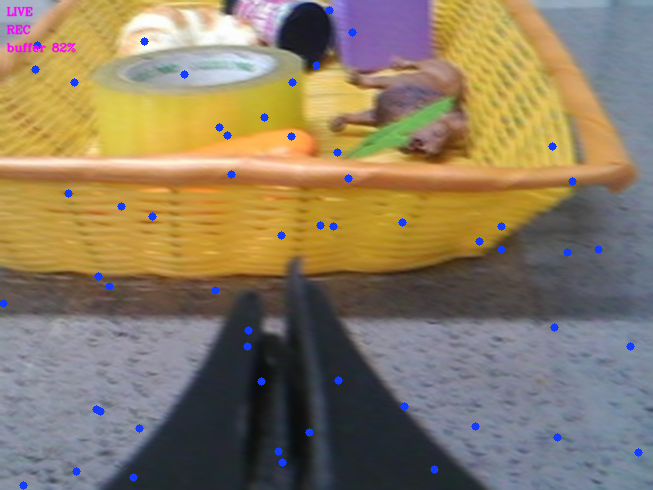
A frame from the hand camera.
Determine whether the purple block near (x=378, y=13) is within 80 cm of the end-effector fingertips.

Yep.

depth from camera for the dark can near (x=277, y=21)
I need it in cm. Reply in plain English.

Roughly 52.5 cm from the viewpoint.

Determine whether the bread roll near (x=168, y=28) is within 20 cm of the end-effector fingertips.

Nope.

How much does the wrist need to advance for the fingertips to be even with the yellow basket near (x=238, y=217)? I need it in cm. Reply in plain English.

Approx. 15.7 cm.

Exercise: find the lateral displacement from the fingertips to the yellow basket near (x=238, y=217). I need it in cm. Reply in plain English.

It's 1.4 cm left.

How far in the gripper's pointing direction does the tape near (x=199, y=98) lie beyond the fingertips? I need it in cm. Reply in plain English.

About 24.2 cm, forward only.

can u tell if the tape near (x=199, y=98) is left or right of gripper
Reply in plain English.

Left, that's it.

